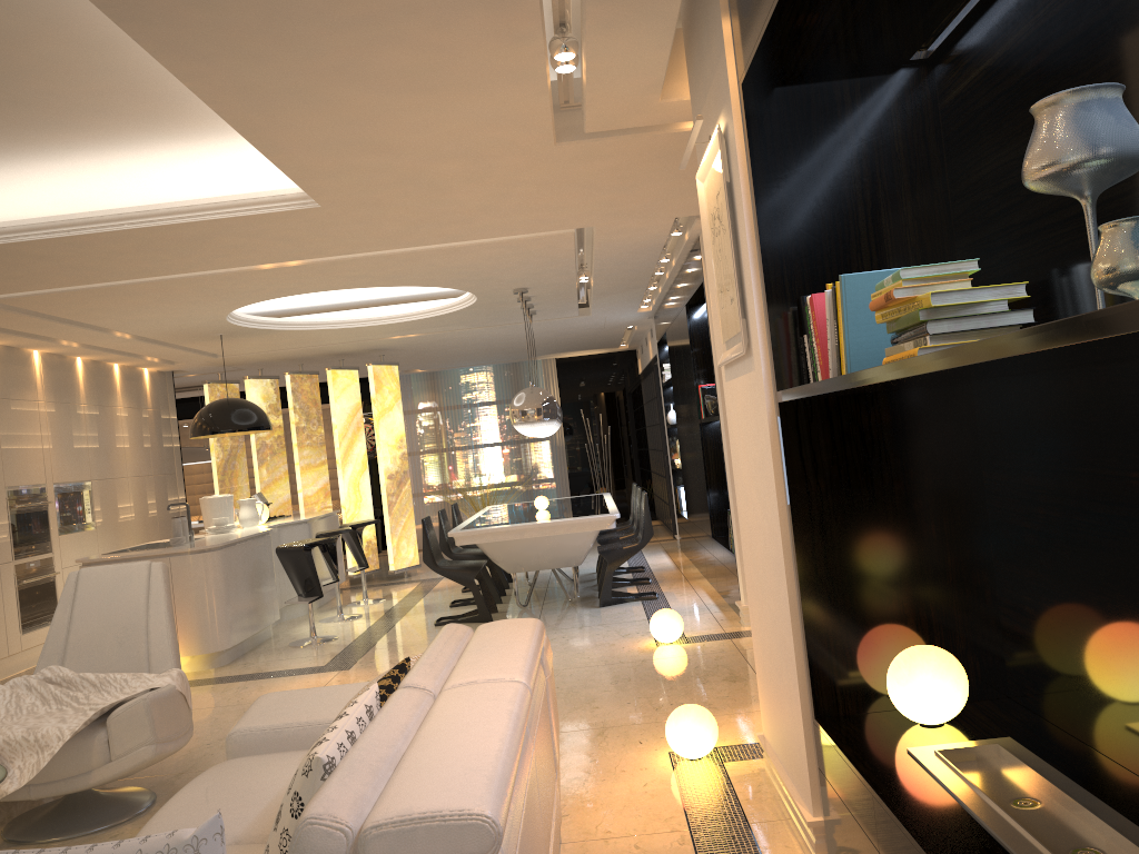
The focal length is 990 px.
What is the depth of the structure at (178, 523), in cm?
757.9
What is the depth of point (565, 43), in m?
3.41
